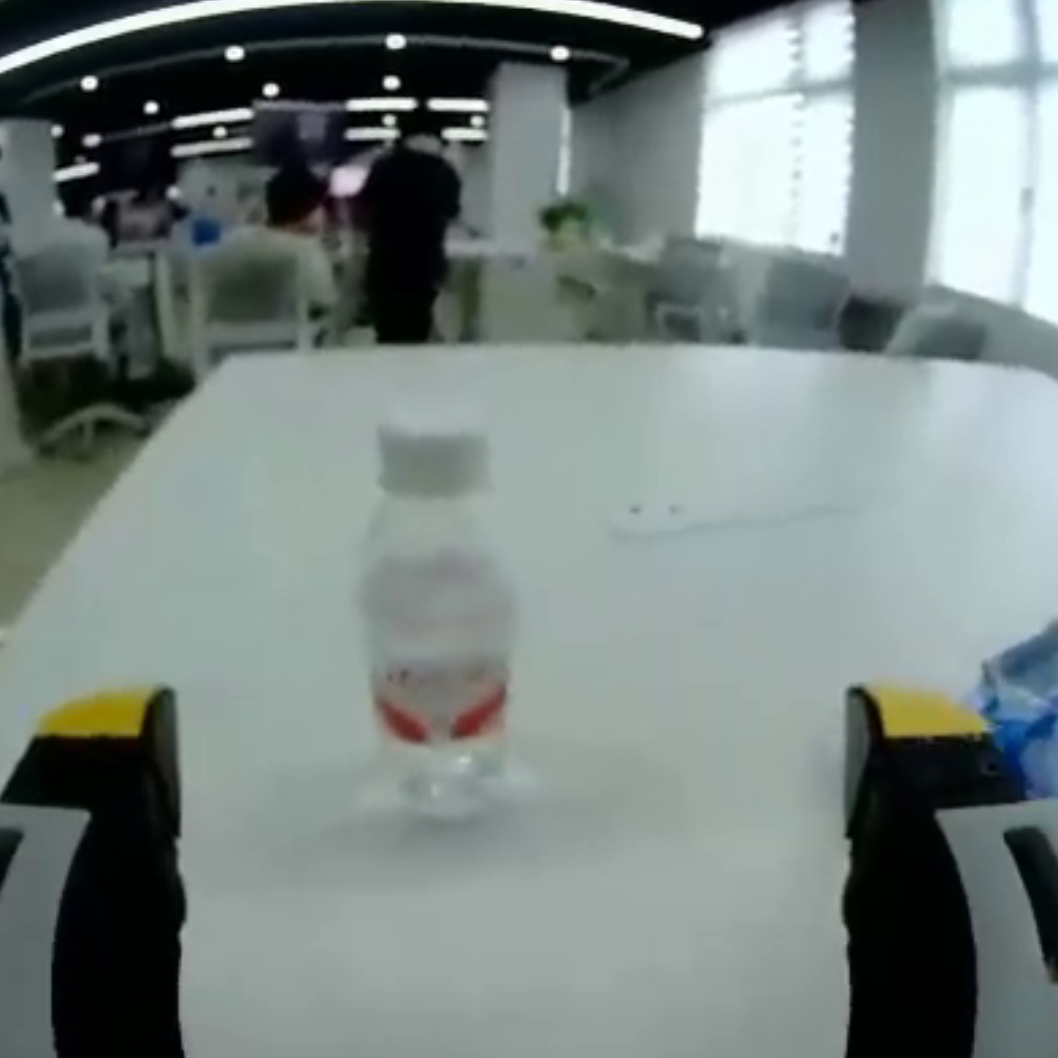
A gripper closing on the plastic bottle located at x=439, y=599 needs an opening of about 4.5 centimetres.
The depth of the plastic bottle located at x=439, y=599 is 16.2 centimetres.
